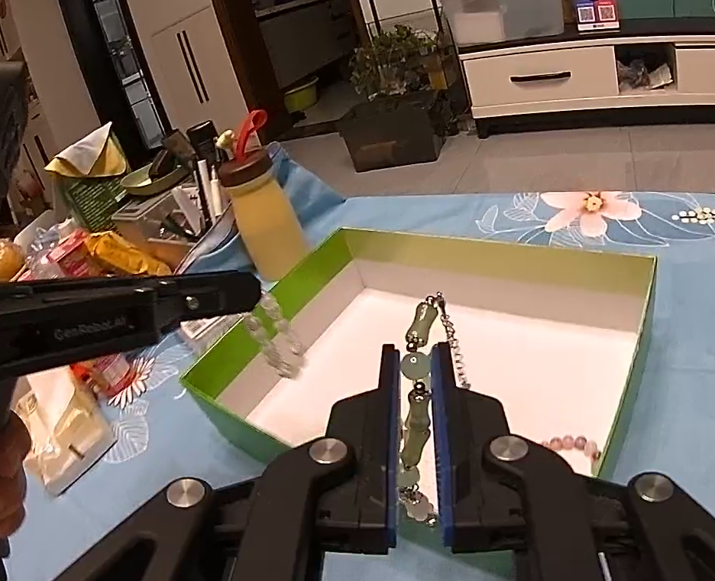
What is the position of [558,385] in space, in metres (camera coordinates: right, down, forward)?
(0.135, 0.068, 0.298)

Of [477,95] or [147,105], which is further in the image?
[147,105]

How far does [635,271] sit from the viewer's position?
27.0 cm

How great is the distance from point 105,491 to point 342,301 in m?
0.288

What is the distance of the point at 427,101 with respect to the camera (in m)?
1.723

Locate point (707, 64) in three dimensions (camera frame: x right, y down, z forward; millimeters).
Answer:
(1237, -785, 1186)

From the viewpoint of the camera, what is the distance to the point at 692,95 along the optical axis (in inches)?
50.96

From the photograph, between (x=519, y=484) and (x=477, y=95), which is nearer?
(x=519, y=484)

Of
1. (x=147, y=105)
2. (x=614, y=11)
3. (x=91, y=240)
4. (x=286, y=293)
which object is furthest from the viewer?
(x=147, y=105)

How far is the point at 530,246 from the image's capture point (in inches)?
12.34

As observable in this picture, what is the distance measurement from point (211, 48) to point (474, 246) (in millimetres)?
2710

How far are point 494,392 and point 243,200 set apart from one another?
0.326 meters

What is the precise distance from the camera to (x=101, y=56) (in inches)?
128.36

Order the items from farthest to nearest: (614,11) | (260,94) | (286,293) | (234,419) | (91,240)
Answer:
(260,94), (614,11), (91,240), (286,293), (234,419)

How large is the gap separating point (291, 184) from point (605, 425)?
1.501 ft

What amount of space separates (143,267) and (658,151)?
1575 mm

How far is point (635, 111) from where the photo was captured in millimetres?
1478

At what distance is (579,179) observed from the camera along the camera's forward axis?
1358mm

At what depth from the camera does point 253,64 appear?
255.8 centimetres

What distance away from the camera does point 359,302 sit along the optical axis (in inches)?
17.71

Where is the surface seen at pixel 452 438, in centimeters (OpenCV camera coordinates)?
(1.7, 2.8, 8.5)

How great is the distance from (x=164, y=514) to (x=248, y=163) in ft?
1.463

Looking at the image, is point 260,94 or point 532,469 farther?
point 260,94
